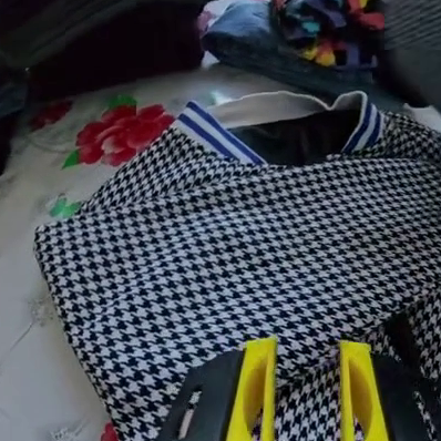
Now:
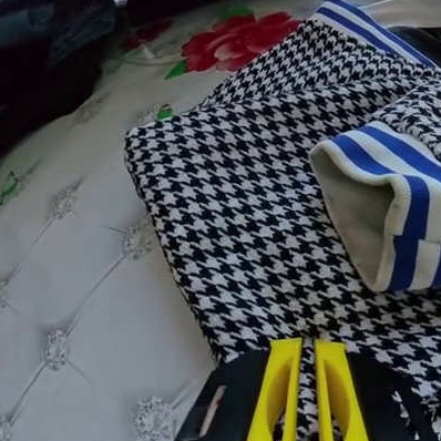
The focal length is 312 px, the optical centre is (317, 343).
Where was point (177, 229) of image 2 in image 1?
[67, 304]
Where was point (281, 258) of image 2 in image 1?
[148, 319]
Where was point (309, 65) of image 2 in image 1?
[166, 173]
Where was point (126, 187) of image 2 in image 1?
[33, 269]
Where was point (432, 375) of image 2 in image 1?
hidden
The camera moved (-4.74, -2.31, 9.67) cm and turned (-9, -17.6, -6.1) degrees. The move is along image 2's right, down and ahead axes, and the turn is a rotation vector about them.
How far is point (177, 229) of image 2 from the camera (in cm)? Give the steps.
Match in image 1: (67, 304)
Lens distortion: too large to triangulate
Estimated depth ~ 16.5 cm
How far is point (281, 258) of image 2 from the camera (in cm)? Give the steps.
Match in image 1: (148, 319)
Lens distortion: too large to triangulate
Estimated depth ~ 17.4 cm
